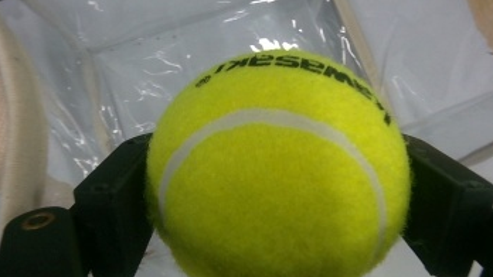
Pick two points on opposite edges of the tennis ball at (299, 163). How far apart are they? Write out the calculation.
Physical size ≈ 6.2 cm
Endpoints: (175, 257), (380, 103)
Size in the image = sqrt((380 - 175)^2 + (257 - 103)^2) = 256 px
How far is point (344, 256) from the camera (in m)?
0.07
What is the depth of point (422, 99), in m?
0.27
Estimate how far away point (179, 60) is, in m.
0.28
